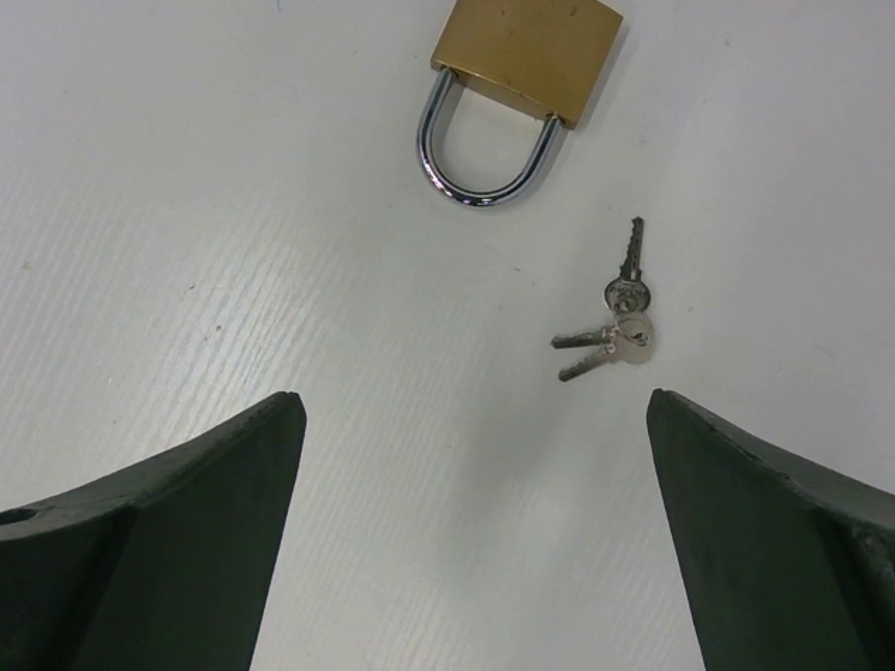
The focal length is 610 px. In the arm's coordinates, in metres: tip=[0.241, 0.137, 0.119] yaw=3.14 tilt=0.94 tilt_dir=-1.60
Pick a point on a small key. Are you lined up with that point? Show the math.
Small key: pixel (627, 293)
Spot straight below the gripper: (470, 388)
Offset right in the image ≈ 0.067 m
Offset up in the image ≈ 0.040 m
Image right, in the arm's axes = (cos(yaw), sin(yaw)) = (cos(3.14), sin(3.14)) = (-1.000, 0.002)
Image up, in the arm's axes = (-sin(yaw), cos(yaw)) = (-0.002, -1.000)
Move = offset right × image right + offset up × image up = 0.067 × (-1.000, 0.002) + 0.040 × (-0.002, -1.000) = (-0.067, -0.040) m
New position = tip + move = (0.241, 0.137) + (-0.067, -0.040) = (0.174, 0.097) m
Distance to move = √((-0.067)² + (-0.040)²) = 0.078 m
Lined up (within 0.02 m)? 0.078 ≥ 0.02, so no
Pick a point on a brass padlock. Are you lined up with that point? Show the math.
Brass padlock: pixel (523, 48)
Spot straight below the gripper: (470, 388)
Offset right in the image ≈ 0.022 m
Offset up in the image ≈ 0.139 m
Image right, in the arm's axes = (cos(yaw), sin(yaw)) = (cos(3.14), sin(3.14)) = (-1.000, 0.002)
Image up, in the arm's axes = (-sin(yaw), cos(yaw)) = (-0.002, -1.000)
Move = offset right × image right + offset up × image up = 0.022 × (-1.000, 0.002) + 0.139 × (-0.002, -1.000) = (-0.022, -0.139) m
New position = tip + move = (0.241, 0.137) + (-0.022, -0.139) = (0.219, -0.002) m
Distance to move = √((-0.022)² + (-0.139)²) = 0.141 m
Lined up (within 0.02 m)? 0.141 ≥ 0.02, so no
